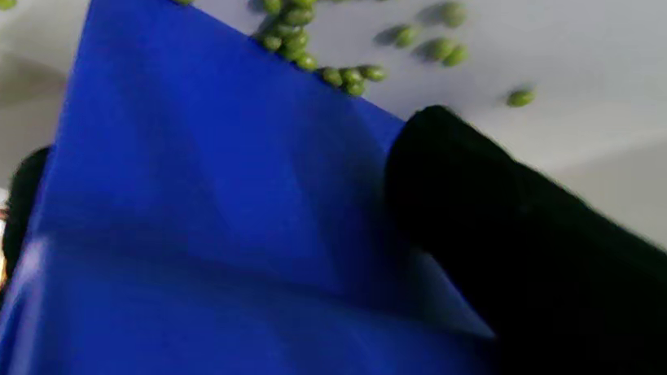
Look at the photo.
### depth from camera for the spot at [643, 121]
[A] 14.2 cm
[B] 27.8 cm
A

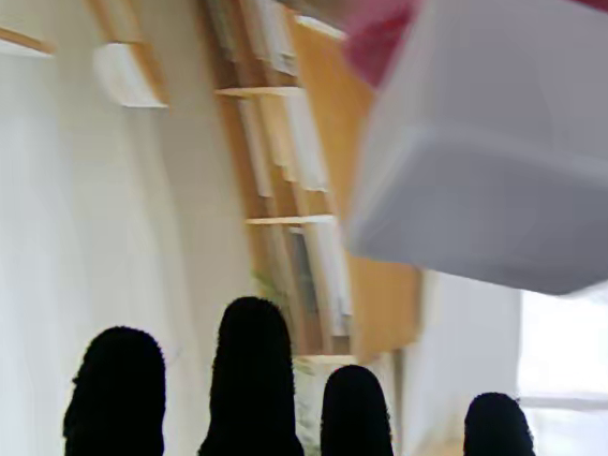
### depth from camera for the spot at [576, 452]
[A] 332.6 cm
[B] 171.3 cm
B

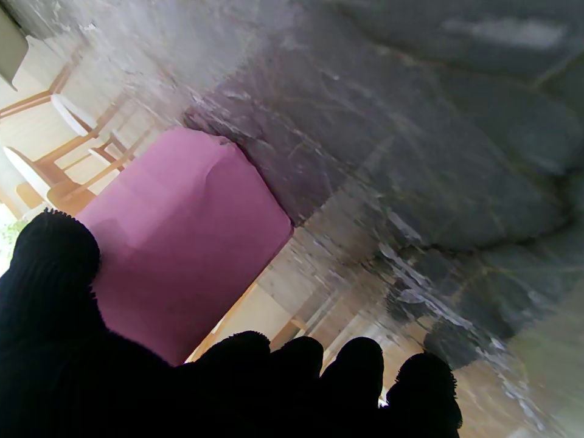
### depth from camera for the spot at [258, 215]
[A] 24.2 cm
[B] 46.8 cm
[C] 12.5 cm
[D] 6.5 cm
C

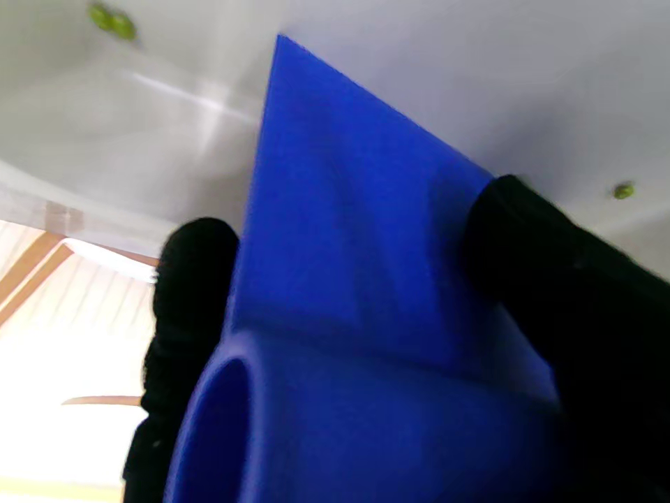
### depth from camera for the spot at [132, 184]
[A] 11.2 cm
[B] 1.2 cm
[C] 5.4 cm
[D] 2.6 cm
A

